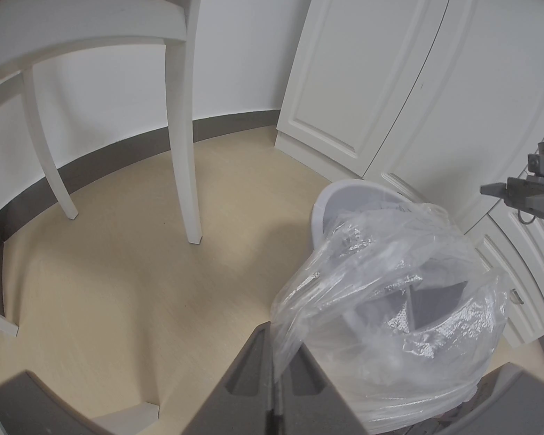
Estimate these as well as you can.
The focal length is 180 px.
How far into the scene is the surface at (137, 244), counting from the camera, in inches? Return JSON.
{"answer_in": 13.3}
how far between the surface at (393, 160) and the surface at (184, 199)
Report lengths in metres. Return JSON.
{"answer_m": 0.590}
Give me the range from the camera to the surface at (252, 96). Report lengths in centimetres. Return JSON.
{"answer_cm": 76.1}
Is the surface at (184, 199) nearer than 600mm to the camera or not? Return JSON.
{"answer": true}
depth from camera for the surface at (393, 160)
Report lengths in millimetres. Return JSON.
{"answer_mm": 495}
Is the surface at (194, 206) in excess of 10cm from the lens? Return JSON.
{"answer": true}
